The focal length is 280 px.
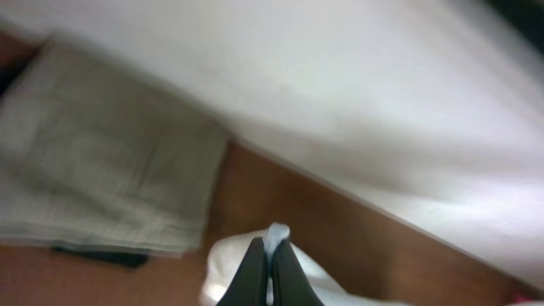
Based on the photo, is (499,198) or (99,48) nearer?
(99,48)

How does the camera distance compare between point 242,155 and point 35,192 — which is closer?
point 35,192

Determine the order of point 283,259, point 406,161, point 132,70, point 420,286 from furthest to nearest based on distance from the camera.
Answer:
point 420,286 → point 406,161 → point 132,70 → point 283,259

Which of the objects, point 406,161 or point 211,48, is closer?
point 211,48

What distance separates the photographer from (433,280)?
2.179ft

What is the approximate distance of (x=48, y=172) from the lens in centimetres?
33.3

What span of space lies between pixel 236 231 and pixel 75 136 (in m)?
0.277

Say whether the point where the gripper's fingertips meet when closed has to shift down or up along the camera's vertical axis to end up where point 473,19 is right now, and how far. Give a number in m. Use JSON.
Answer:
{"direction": "up", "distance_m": 0.172}

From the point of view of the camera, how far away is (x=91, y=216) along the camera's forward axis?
0.337 m

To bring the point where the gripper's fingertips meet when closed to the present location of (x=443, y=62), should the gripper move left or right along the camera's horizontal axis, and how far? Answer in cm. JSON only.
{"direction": "right", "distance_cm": 20.5}

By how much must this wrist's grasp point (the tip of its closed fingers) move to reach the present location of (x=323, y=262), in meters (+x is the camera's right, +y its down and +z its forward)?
(0.098, 0.177, 0.439)

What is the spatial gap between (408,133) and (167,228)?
389 mm

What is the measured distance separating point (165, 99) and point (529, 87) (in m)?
0.496

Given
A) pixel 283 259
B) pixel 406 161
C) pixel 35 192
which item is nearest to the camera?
pixel 283 259

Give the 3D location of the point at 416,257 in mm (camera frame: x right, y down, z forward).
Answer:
(349, 251, 666)

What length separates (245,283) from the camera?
0.208ft

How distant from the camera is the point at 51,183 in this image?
0.330 m

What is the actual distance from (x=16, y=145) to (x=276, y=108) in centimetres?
34.7

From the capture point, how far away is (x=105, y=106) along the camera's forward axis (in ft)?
1.283

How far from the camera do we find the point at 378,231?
637mm

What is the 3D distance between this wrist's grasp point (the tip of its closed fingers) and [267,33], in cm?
31.6

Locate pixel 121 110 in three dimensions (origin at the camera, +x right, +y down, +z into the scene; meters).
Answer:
(-0.222, -0.064, 0.402)

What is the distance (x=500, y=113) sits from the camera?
0.369 m

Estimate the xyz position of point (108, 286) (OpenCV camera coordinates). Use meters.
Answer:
(-0.218, 0.176, 0.361)

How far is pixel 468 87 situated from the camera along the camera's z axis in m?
0.348

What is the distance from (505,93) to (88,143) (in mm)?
539

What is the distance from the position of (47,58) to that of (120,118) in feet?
0.393
